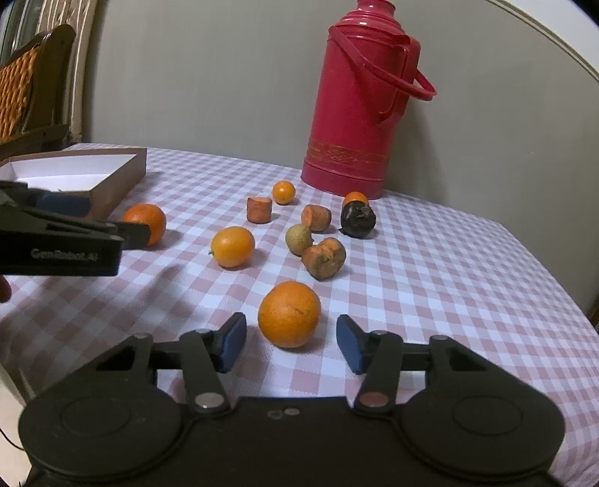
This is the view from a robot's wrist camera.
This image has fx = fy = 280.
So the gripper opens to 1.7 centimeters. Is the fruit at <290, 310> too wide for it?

yes

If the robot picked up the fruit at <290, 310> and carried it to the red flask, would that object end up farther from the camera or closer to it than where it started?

farther

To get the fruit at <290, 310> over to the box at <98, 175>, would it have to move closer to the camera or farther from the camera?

farther

